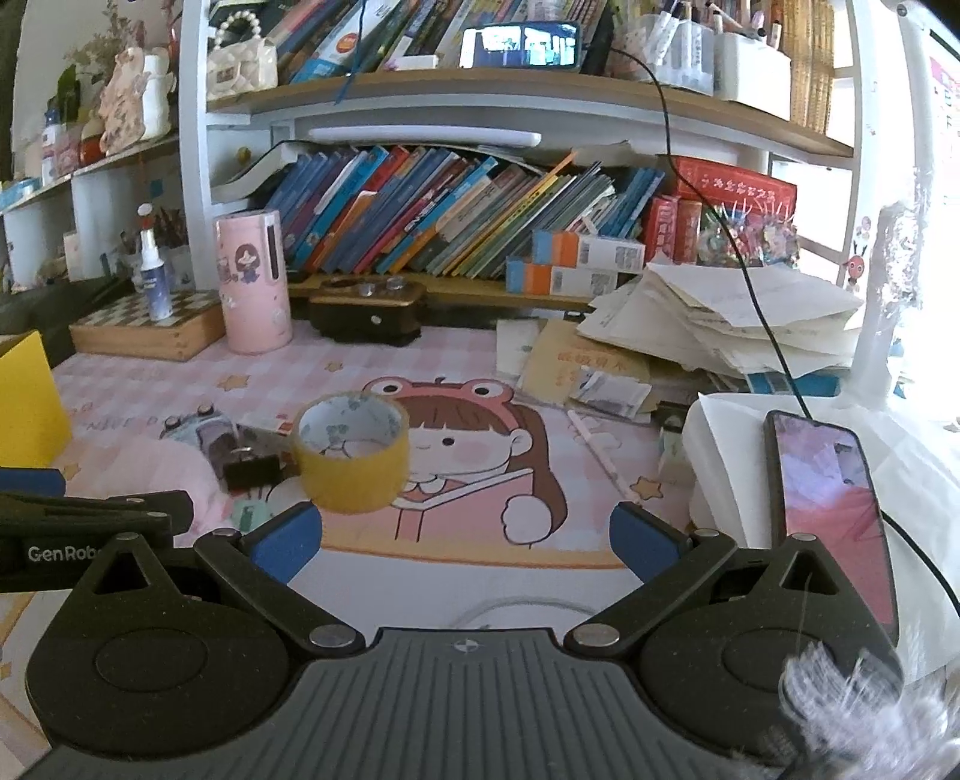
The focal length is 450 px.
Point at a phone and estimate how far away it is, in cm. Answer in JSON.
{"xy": [531, 44], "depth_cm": 40.3}
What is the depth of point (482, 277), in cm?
61.6
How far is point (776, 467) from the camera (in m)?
0.202
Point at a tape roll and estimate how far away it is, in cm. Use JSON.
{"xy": [351, 440], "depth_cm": 34.8}
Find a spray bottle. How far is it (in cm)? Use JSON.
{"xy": [155, 275], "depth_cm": 44.4}
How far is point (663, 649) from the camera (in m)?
0.050
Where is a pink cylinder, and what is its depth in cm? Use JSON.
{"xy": [251, 272], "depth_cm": 44.3}
